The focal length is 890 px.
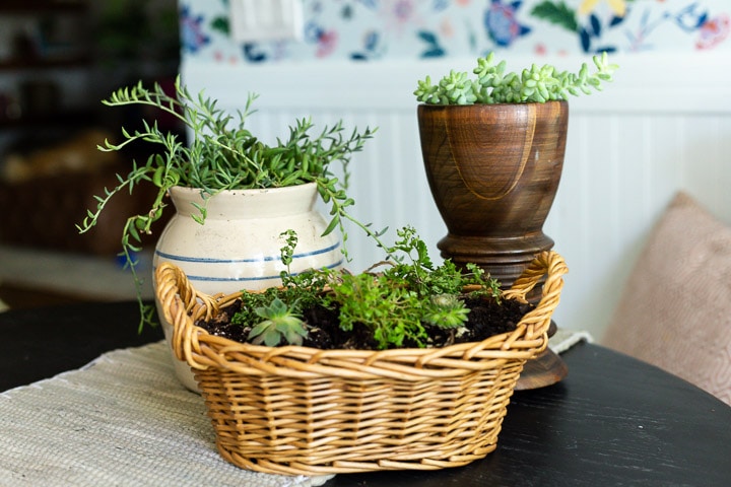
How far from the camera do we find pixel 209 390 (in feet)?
2.35

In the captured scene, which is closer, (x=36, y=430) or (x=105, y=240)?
(x=36, y=430)

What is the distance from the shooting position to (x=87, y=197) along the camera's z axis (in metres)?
3.92

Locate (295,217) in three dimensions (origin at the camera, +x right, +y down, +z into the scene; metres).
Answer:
(-0.07, -0.03, 0.90)

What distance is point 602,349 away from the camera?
1.07 meters

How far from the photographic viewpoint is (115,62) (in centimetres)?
541

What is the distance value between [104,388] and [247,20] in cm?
140

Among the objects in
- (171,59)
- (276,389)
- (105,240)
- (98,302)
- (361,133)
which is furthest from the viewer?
(171,59)

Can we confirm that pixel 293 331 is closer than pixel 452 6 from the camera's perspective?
Yes

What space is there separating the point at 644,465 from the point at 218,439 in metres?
0.35

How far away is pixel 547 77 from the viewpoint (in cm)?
84

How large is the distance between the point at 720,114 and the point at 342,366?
121 centimetres

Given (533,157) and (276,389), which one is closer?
(276,389)

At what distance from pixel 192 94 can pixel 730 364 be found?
5.14ft

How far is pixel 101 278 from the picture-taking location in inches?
157

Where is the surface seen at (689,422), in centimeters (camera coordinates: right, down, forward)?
(30, 16, 82)

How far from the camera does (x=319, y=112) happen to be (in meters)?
2.10

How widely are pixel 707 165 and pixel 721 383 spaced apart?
54 centimetres

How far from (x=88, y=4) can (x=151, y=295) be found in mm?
2894

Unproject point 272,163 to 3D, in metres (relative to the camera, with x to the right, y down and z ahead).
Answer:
(-0.09, -0.08, 0.88)

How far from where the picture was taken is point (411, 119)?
6.43ft

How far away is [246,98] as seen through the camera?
2.19 m

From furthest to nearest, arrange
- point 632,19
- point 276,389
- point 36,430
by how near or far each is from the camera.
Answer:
point 632,19 > point 36,430 > point 276,389
